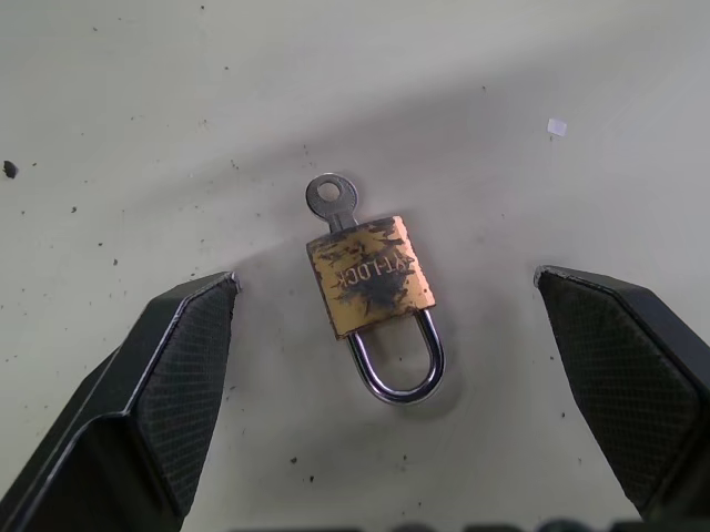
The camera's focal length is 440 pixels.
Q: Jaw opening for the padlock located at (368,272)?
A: 2.3 cm.
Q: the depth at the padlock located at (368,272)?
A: 10.0 cm.
